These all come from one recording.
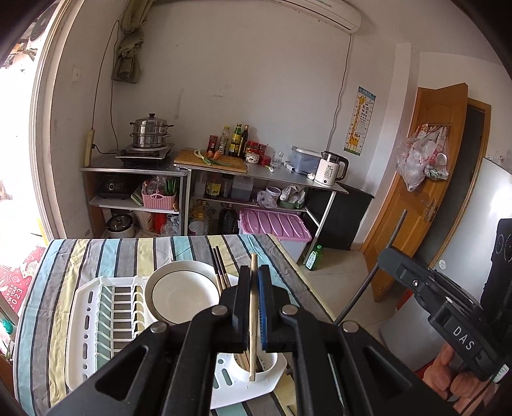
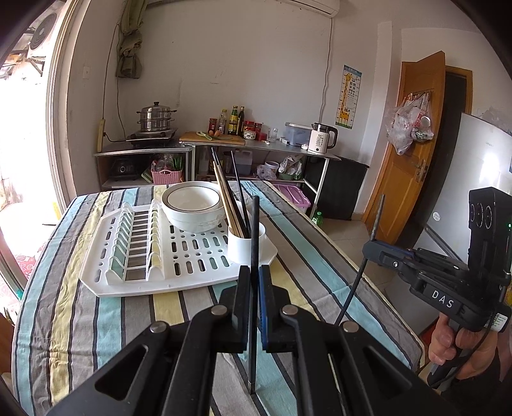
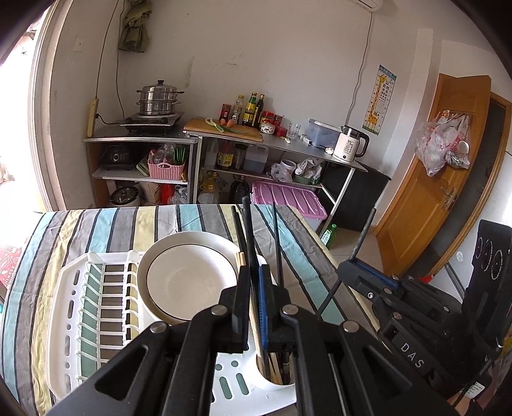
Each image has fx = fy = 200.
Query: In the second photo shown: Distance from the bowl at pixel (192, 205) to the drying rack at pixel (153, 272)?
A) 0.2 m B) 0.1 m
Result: A
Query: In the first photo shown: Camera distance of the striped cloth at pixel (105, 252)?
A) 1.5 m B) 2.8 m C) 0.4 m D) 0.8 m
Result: C
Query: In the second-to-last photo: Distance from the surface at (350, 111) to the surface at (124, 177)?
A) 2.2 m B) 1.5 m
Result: A
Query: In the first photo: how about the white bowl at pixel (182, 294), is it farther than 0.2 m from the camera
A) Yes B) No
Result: A
